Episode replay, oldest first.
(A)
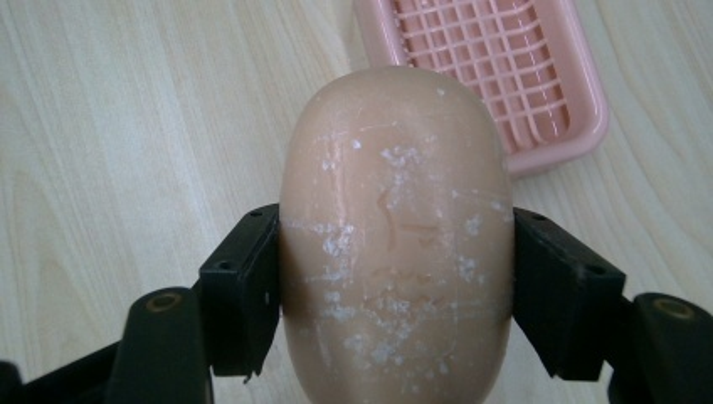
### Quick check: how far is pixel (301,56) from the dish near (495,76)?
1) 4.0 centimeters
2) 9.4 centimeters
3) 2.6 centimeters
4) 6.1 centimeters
2

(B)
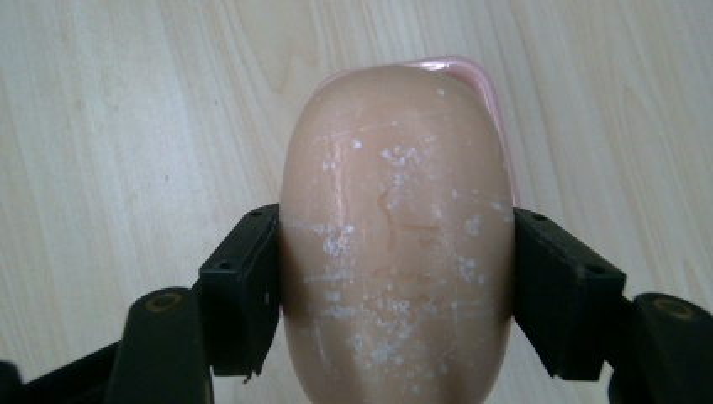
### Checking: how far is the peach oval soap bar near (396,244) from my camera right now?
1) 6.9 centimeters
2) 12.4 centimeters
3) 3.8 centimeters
1

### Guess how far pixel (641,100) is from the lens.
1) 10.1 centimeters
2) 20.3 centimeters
2

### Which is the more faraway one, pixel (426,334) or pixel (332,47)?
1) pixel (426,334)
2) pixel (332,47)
2

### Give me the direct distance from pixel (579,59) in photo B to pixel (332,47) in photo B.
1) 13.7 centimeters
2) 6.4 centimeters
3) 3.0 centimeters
1

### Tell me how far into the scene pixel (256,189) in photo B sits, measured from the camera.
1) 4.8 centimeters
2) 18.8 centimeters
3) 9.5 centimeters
2

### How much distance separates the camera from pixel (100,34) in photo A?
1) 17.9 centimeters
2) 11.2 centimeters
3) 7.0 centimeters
1

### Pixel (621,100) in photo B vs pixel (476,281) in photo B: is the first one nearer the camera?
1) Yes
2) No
2

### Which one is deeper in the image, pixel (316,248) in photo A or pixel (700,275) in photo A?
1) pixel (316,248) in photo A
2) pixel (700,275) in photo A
2

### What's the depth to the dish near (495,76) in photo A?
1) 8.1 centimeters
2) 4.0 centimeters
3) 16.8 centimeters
3

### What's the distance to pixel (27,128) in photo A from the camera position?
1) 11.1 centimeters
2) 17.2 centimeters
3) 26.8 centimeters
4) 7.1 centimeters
2

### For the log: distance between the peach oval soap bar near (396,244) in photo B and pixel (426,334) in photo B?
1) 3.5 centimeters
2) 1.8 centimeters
2

